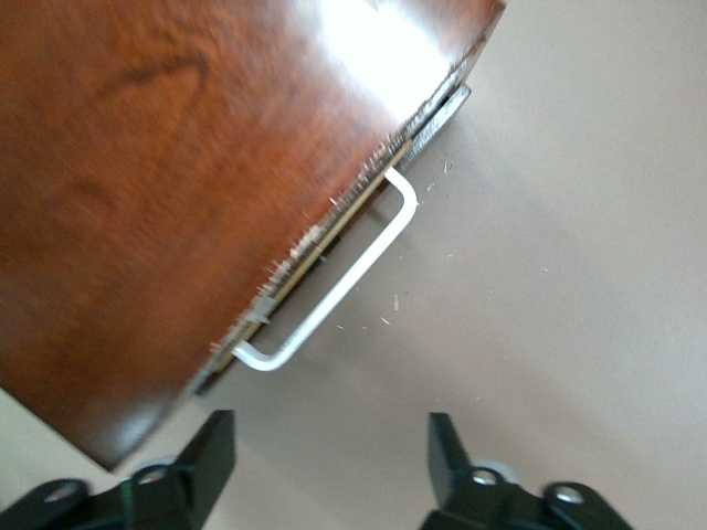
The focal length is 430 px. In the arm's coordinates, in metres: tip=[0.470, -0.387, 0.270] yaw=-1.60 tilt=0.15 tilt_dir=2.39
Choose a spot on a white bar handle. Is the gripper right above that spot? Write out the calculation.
White bar handle: pixel (343, 288)
Going straight down, the gripper lands at: (374, 275)
Error right in the image ~ -0.016 m
Error up in the image ~ 0.018 m (measured parallel to the ground, though from here the point appears below the landing spot)
Image right, in the arm's axes = (cos(yaw), sin(yaw)) = (cos(-1.60), sin(-1.60)) = (-0.029, -1.000)
Image up, in the arm's axes = (-sin(yaw), cos(yaw)) = (1.000, -0.029)
Move = error right * image right + error up * image up = -0.016 * (-0.029, -1.000) + 0.018 * (1.000, -0.029) = (0.018, 0.015) m
Goal = tip + move = (0.470, -0.387) + (0.018, 0.015) = (0.488, -0.372) m
Distance to move = sqrt(0.018**2 + 0.015**2) = 0.023 m
Lined up (within 0.02 m)? 0.023 >= 0.02, so no
